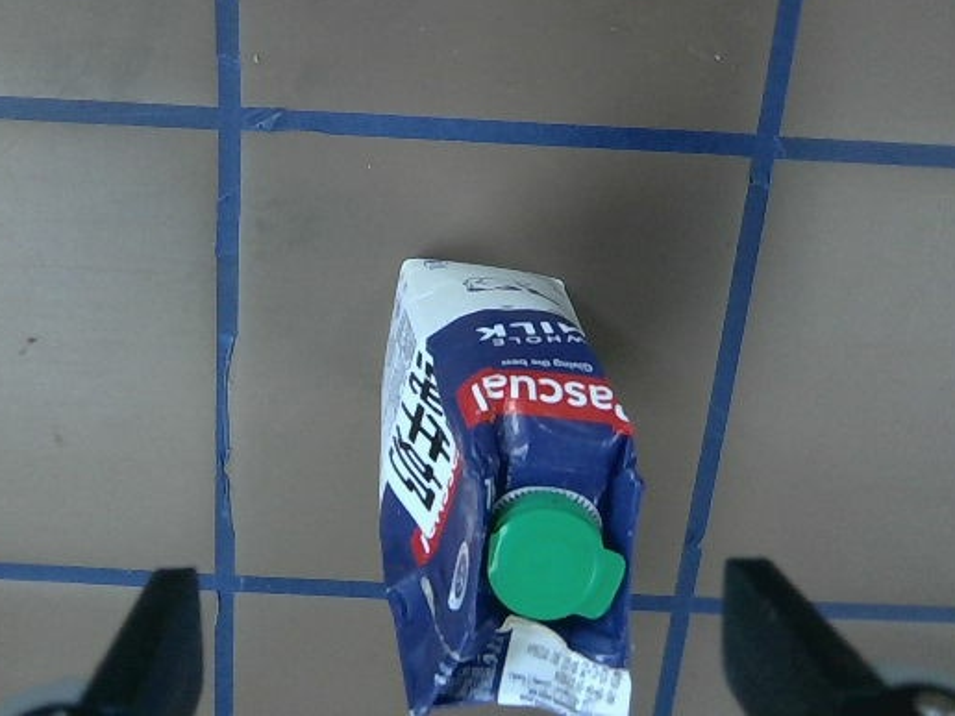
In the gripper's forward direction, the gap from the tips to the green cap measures 0.056 meters.
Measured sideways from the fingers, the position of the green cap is 0.028 meters right.
